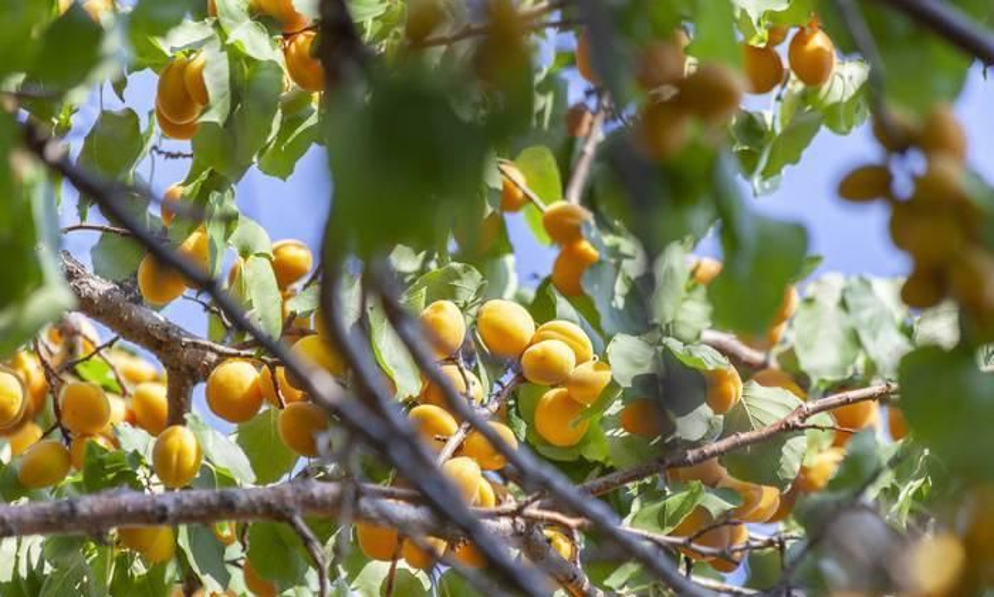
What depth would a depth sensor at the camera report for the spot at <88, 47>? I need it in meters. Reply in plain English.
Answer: The spot at <88, 47> sits about 1.19 m away.
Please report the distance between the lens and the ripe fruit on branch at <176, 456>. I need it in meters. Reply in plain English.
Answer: I'd estimate 1.70 m.
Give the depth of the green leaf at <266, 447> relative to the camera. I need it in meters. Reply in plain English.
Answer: About 1.81 m.
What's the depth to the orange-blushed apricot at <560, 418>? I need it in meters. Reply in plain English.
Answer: 1.77 m or so.
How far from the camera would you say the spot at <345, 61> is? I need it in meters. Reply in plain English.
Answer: Estimated at 1.08 m.
